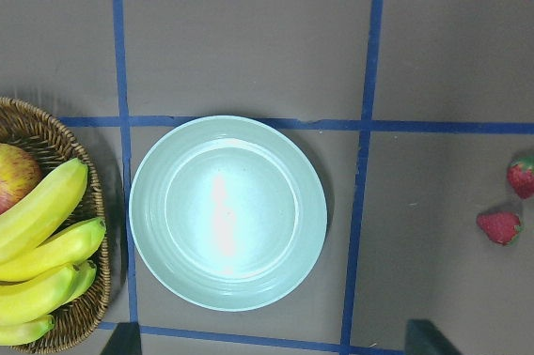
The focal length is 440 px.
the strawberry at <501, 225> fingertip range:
0.324 m
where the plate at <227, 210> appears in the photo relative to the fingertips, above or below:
above
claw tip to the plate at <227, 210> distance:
0.295 m
